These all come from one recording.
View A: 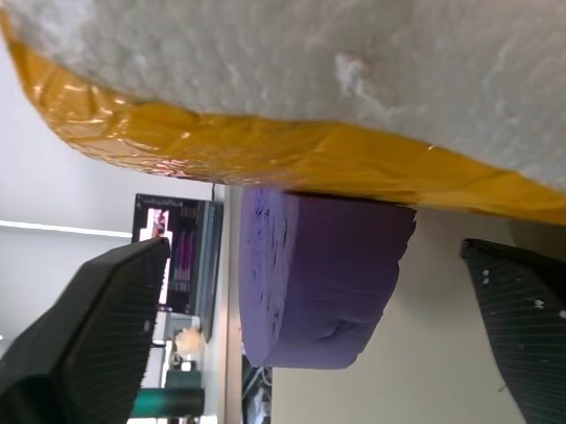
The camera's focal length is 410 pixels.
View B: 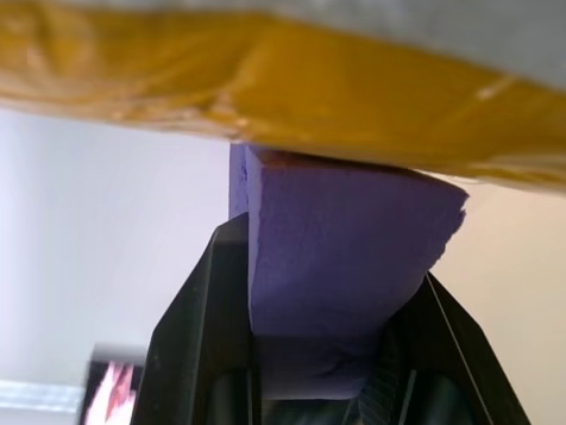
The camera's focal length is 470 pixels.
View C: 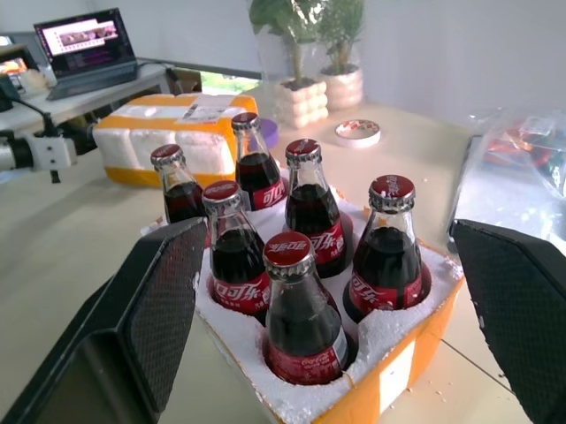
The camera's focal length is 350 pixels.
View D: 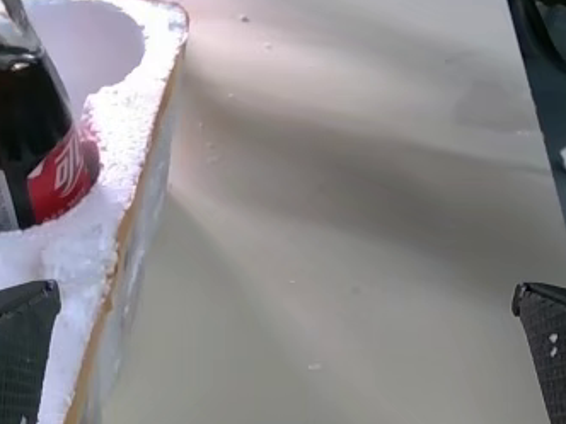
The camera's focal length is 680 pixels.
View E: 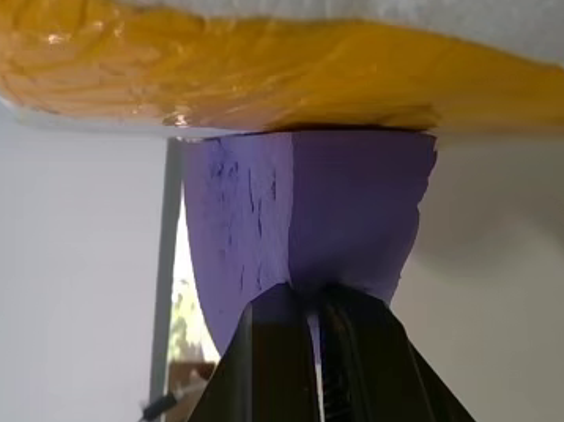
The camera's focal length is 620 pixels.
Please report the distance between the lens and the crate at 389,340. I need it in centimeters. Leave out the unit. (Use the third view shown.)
21.9
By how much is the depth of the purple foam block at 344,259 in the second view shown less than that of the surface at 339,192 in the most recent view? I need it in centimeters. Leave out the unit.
2.8
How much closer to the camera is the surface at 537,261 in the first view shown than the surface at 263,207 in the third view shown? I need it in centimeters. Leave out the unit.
28.6
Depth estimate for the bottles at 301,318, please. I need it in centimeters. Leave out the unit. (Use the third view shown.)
19.7
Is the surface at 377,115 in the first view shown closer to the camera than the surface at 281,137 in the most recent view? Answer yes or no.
yes
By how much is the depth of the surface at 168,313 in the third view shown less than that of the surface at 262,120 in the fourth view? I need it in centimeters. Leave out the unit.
33.0
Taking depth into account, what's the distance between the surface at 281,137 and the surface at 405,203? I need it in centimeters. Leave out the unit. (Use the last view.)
2.1
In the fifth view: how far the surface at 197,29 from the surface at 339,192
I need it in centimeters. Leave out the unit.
3.8
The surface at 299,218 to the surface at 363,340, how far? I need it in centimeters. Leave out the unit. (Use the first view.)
4.3
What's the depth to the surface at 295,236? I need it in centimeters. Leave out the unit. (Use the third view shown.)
19.0
